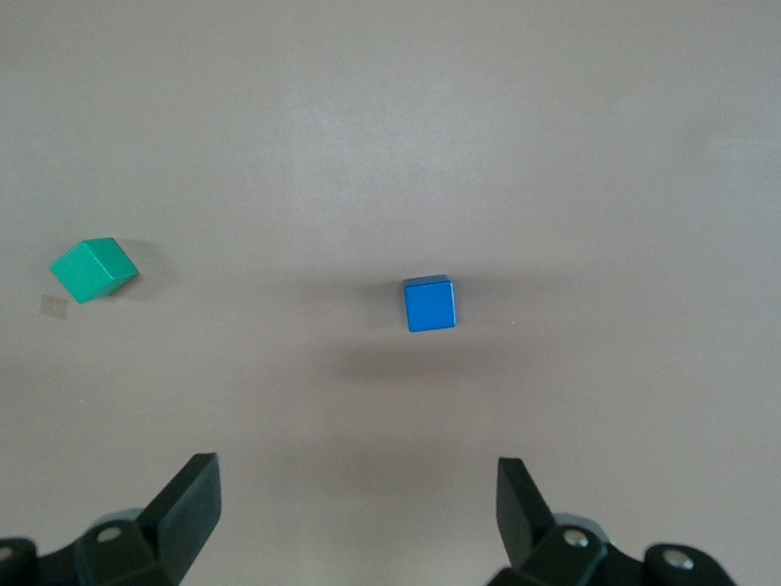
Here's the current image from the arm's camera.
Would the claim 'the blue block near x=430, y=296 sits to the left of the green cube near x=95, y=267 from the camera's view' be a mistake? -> yes
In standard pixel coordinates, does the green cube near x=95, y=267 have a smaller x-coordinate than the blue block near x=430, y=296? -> yes
